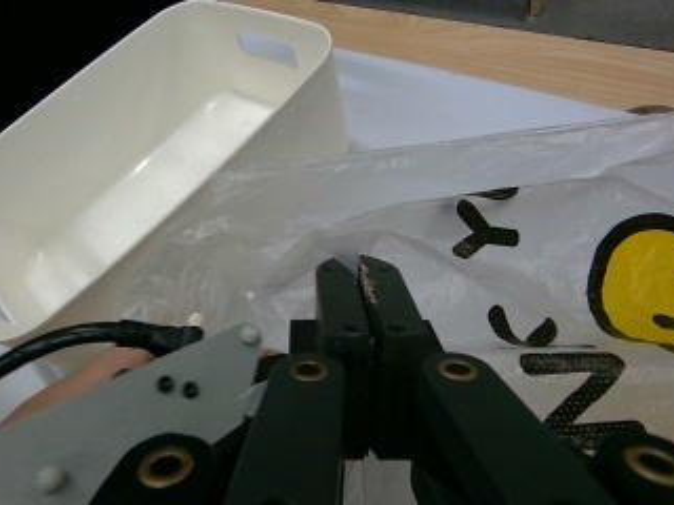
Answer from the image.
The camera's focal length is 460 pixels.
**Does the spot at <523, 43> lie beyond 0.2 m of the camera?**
Yes

